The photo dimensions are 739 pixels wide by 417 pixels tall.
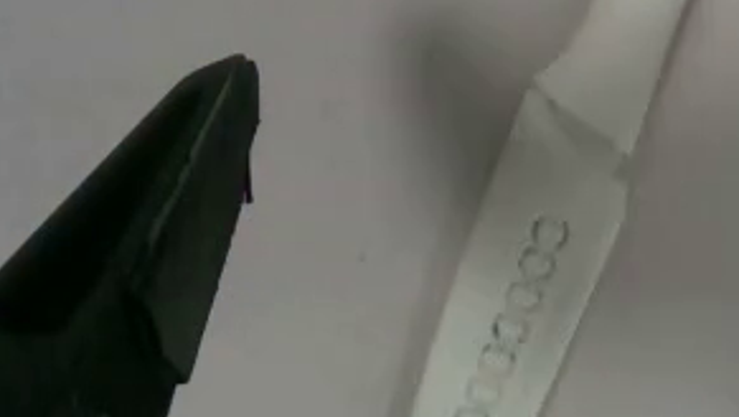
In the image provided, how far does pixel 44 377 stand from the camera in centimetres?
7.7

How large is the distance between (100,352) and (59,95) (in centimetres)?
11.2

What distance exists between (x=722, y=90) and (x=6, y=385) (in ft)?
0.451

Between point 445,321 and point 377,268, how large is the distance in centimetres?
1.8

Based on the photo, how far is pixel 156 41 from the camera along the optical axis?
0.176 metres

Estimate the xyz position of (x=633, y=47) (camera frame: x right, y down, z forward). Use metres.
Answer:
(0.053, -0.032, 0.159)

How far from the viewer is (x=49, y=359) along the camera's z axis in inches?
3.07

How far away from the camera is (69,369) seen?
3.05 inches

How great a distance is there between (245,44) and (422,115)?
0.039 meters

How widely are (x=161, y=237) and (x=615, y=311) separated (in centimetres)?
10.9

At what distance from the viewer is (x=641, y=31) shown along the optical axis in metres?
0.158

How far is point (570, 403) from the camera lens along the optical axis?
0.582ft

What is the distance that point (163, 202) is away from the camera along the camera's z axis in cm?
9.6

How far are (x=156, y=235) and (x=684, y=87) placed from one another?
11.4 centimetres

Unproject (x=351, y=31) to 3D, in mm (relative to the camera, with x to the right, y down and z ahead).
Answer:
(-3, -36, 170)

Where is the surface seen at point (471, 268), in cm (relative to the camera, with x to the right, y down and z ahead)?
(2.1, 1.2, 17.3)

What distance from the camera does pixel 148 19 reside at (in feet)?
0.577

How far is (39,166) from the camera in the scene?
184 millimetres
